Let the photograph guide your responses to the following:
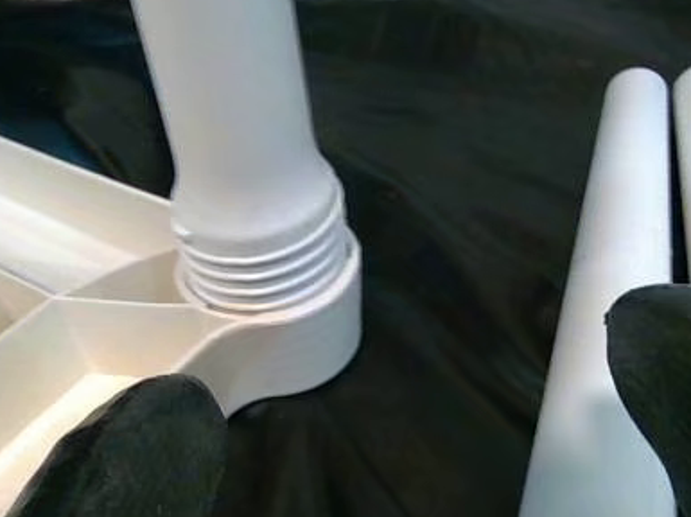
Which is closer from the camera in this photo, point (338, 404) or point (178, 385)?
point (178, 385)

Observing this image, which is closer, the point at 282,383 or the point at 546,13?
the point at 282,383

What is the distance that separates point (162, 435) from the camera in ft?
0.273

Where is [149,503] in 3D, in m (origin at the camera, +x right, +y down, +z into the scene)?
(-0.021, 0.026, 0.076)

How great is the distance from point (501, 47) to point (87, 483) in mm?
391

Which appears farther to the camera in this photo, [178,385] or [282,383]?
[282,383]

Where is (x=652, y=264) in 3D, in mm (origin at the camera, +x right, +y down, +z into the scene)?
(89, 2, 210)

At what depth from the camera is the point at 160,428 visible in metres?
0.084

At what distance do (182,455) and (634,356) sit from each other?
2.34 inches

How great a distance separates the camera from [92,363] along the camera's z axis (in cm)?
19.8

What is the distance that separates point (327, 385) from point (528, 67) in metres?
0.267

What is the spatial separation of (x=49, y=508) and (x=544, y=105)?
373mm

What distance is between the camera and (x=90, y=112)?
1.157ft

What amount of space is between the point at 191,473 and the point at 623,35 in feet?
1.284

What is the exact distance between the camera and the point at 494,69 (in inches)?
16.32

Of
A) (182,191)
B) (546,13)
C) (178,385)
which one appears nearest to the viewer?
(178,385)

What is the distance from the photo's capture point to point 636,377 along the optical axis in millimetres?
95

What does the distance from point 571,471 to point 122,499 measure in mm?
104

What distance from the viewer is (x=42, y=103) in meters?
0.363

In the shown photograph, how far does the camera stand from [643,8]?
40.5 centimetres

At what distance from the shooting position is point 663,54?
0.395 metres

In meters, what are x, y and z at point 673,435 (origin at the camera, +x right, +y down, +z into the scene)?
(0.039, 0.021, 0.086)

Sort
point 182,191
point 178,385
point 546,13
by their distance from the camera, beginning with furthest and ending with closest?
point 546,13 → point 182,191 → point 178,385
